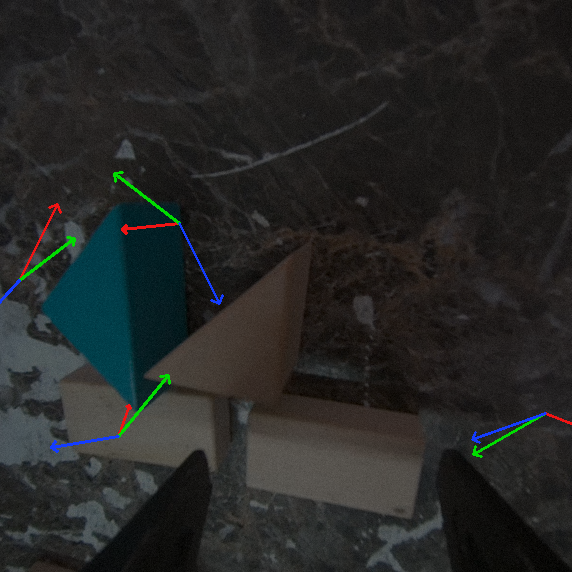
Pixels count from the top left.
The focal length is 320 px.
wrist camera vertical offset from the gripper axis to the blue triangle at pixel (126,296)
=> 45 mm up
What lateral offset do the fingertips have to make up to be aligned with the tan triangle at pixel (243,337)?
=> 22 mm left
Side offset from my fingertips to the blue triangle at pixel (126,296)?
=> 56 mm left
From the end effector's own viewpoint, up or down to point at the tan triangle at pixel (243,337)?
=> up
